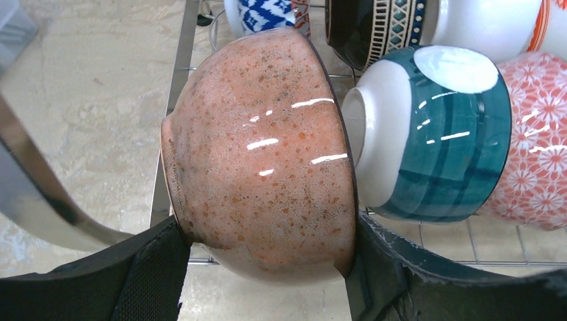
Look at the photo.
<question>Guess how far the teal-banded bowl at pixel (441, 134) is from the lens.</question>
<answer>13.6 centimetres</answer>
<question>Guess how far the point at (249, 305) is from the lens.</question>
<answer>23.0 centimetres</answer>
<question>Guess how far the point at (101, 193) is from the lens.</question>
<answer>25.6 centimetres</answer>
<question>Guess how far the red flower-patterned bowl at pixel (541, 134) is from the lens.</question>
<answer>14.5 centimetres</answer>
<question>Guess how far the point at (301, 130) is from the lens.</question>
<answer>9.1 centimetres</answer>
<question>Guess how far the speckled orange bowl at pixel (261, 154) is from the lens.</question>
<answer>9.2 centimetres</answer>
